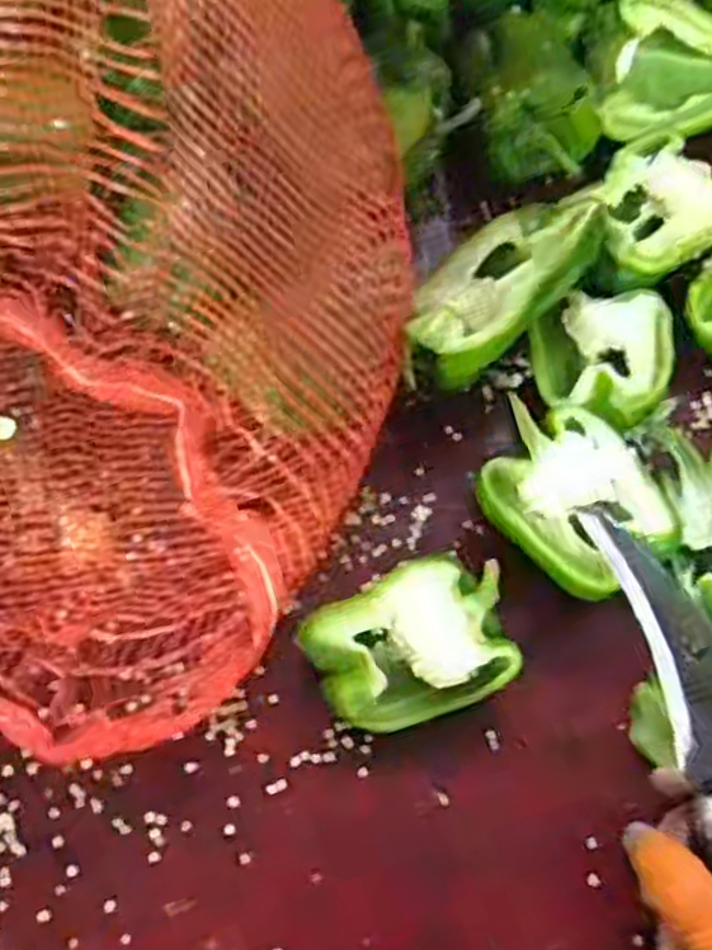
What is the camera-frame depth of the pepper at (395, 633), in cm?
40.7
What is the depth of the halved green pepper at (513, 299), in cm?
44.6
